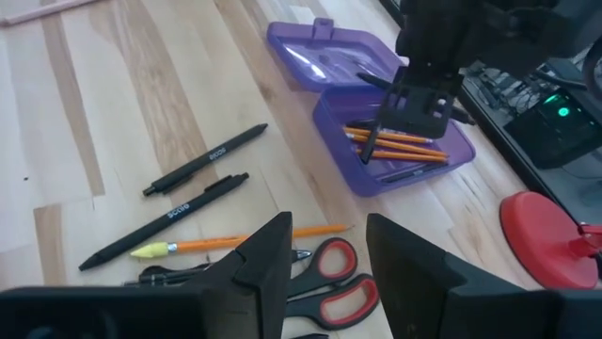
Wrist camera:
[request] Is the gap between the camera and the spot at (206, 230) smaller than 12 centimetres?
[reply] No.
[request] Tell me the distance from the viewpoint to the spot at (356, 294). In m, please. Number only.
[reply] 0.279
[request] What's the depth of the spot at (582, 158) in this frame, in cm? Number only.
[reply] 254.3
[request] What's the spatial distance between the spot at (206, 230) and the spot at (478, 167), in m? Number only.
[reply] 0.427
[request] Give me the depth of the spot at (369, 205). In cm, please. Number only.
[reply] 34.3
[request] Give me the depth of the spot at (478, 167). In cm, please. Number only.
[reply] 48.1
